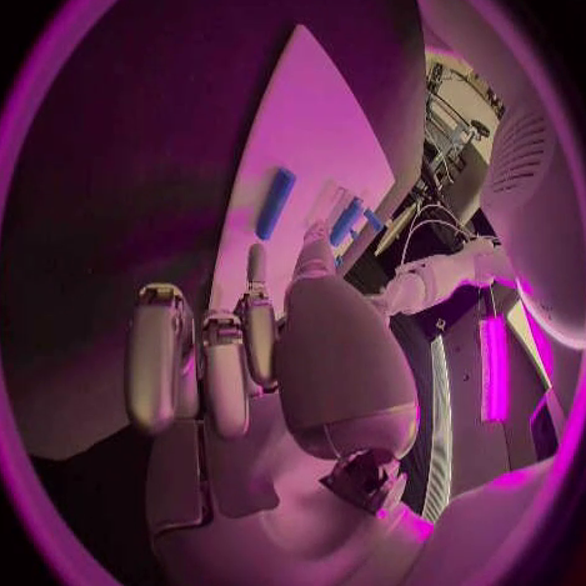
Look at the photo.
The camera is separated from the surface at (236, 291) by 19.2 centimetres.
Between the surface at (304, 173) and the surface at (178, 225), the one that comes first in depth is the surface at (178, 225).
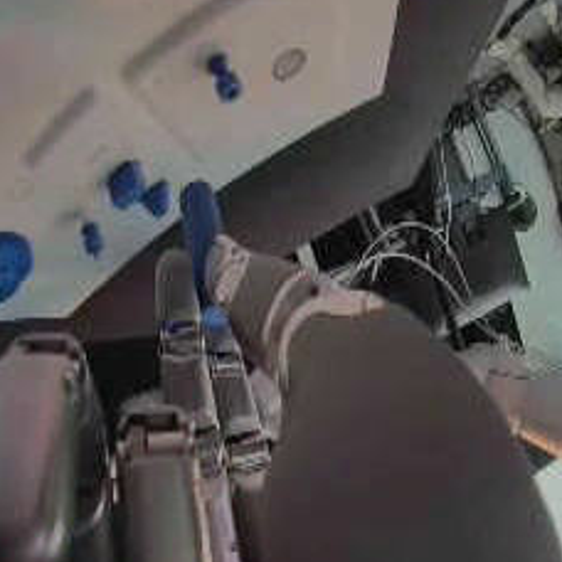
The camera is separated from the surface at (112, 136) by 18.3 centimetres.
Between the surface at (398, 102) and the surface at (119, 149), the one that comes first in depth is the surface at (119, 149).
